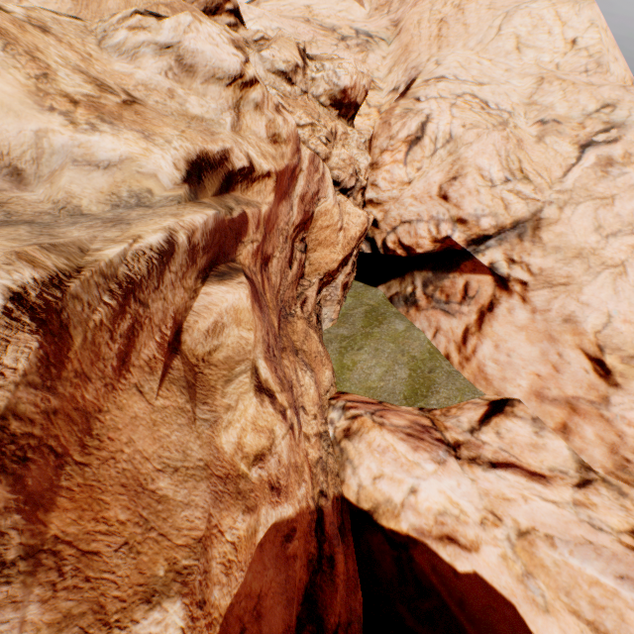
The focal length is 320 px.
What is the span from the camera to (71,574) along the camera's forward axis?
1.85 meters

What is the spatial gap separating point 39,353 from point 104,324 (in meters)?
0.65

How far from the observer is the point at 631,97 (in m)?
12.0

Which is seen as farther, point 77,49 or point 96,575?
point 77,49

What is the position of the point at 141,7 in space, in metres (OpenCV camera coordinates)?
(-6.75, -11.89, 12.17)

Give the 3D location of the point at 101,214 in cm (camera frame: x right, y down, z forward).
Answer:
(-257, -122, 379)

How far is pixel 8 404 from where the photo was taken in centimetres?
177

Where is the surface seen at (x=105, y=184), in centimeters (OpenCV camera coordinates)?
(-270, -169, 405)

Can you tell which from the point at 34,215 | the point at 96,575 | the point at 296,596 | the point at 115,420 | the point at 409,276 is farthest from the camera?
the point at 409,276

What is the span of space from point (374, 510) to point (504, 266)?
9.33 m

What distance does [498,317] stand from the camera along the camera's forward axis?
1174cm

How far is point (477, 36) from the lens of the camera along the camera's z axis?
16.3 meters

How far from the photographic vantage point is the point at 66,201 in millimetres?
3797

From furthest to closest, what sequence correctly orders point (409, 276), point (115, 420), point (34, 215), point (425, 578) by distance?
1. point (409, 276)
2. point (425, 578)
3. point (34, 215)
4. point (115, 420)

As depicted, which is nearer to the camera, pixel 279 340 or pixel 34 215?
pixel 34 215

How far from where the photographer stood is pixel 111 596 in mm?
1974

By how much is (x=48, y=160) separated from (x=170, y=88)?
2713 millimetres

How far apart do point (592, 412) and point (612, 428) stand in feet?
1.88

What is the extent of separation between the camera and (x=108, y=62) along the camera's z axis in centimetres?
526

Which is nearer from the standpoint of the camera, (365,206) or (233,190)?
(233,190)

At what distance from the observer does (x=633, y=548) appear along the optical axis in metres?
7.93

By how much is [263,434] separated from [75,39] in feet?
22.9

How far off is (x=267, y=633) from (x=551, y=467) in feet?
32.9
